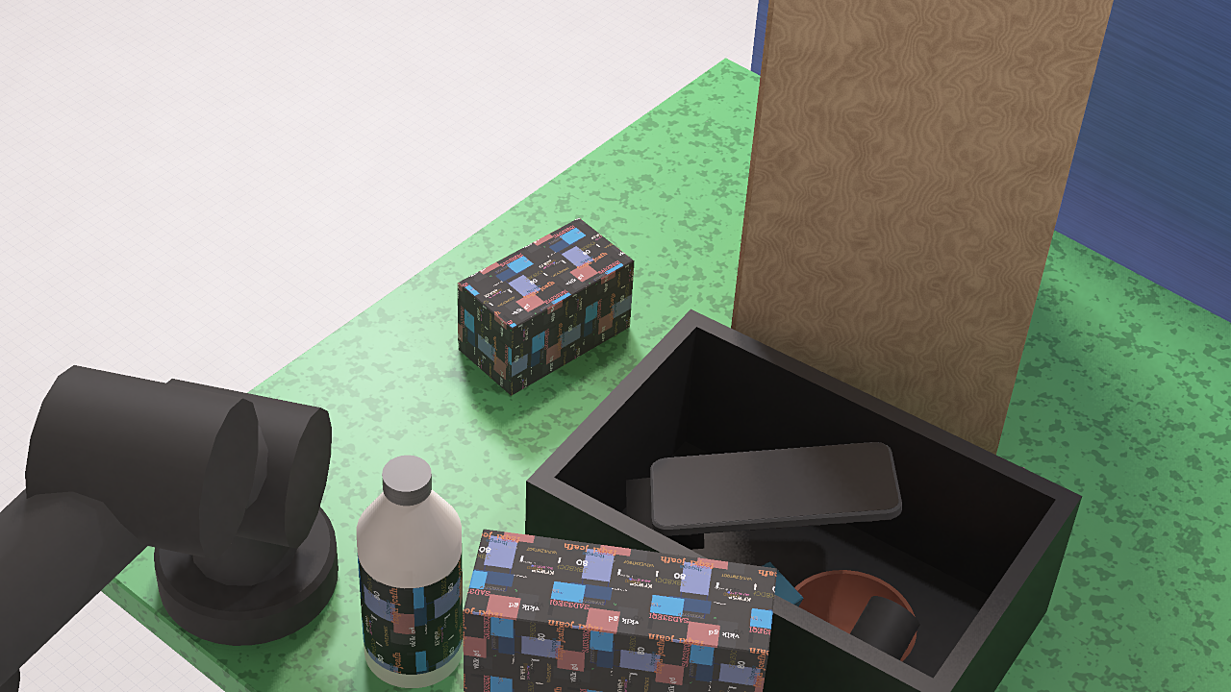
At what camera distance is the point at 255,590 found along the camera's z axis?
133.9 centimetres

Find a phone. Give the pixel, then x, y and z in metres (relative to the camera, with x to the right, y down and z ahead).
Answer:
(774,489), at (0.104, 0.094, 1.324)

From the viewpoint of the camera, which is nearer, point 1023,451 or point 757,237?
point 757,237

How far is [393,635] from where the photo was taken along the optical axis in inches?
50.96

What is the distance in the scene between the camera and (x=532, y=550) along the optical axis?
1.154m

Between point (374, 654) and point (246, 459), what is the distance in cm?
21.5

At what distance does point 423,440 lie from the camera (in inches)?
58.67

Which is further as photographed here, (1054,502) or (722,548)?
(722,548)

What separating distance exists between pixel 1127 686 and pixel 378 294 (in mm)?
1489

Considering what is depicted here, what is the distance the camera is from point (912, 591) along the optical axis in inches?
55.31

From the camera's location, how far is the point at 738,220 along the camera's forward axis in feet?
5.526

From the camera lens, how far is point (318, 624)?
53.76 inches

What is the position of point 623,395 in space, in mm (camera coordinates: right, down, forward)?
(5, 33, 1365)

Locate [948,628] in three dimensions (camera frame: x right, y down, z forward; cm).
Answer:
(22.7, 19.2, 138.3)

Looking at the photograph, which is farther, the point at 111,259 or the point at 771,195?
the point at 111,259

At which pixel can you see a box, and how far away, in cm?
(544, 305), 149.7 cm

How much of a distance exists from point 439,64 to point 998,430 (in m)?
1.707

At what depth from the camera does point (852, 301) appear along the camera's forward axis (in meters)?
1.413

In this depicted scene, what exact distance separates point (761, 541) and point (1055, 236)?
43.2cm
